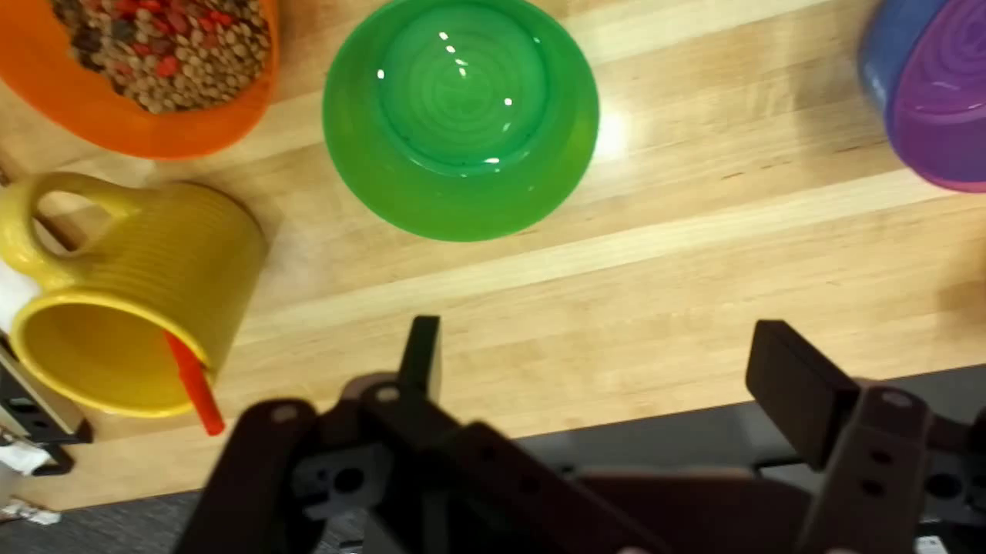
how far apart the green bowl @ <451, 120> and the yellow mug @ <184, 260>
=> 15.1 centimeters
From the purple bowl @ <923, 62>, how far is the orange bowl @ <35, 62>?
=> 39.7 centimeters
